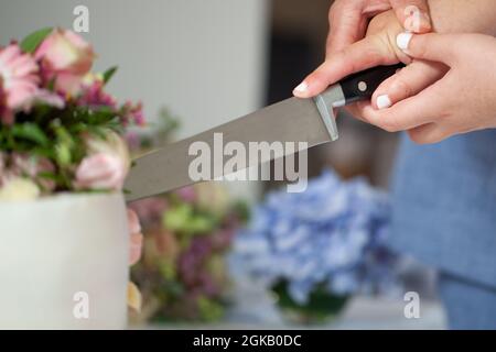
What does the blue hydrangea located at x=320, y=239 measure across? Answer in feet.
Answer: Roughly 0.7 ft.
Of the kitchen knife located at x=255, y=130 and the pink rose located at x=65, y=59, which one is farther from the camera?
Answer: The kitchen knife.
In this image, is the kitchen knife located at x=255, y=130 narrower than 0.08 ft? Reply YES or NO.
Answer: NO.
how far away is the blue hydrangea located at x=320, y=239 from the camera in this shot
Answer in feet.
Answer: Roughly 5.0 ft.
